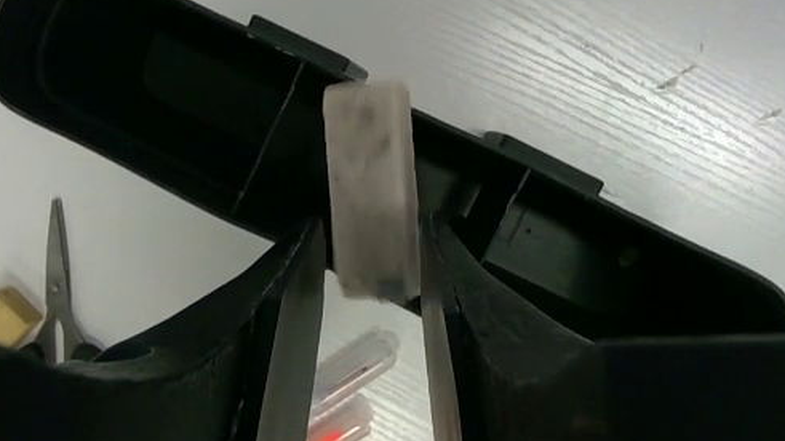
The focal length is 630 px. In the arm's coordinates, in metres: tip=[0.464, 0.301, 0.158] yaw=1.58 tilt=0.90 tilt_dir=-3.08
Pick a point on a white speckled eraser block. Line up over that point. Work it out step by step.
White speckled eraser block: at (366, 117)
Going straight down, the gripper lands at: (373, 226)
Offset right in the image ≈ -0.002 m
Offset up in the image ≈ 0.026 m
Image right, in the arm's axes = (cos(yaw), sin(yaw)) = (cos(1.58), sin(1.58)) = (-0.009, 1.000)
Image up, in the arm's axes = (-sin(yaw), cos(yaw)) = (-1.000, -0.009)
Move = offset right · image right + offset up · image up = -0.002 · (-0.009, 1.000) + 0.026 · (-1.000, -0.009) = (-0.026, -0.002) m
New position = tip + move = (0.464, 0.301) + (-0.026, -0.002) = (0.438, 0.299) m
Distance to move = √((-0.026)² + (-0.002)²) = 0.026 m
Lined up already (within 0.02 m)? 0.026 ≥ 0.02, so no
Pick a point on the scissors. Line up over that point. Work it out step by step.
Scissors: at (79, 349)
Going straight down, the gripper lands at: (373, 226)
Offset right in the image ≈ -0.145 m
Offset up in the image ≈ -0.068 m
Image right, in the arm's axes = (cos(yaw), sin(yaw)) = (cos(1.58), sin(1.58)) = (-0.009, 1.000)
Image up, in the arm's axes = (-sin(yaw), cos(yaw)) = (-1.000, -0.009)
Move = offset right · image right + offset up · image up = -0.145 · (-0.009, 1.000) + (-0.068) · (-1.000, -0.009) = (0.069, -0.144) m
New position = tip + move = (0.464, 0.301) + (0.069, -0.144) = (0.533, 0.157) m
Distance to move = √(0.069² + (-0.144)²) = 0.160 m
Lined up already (within 0.02 m)? 0.160 ≥ 0.02, so no
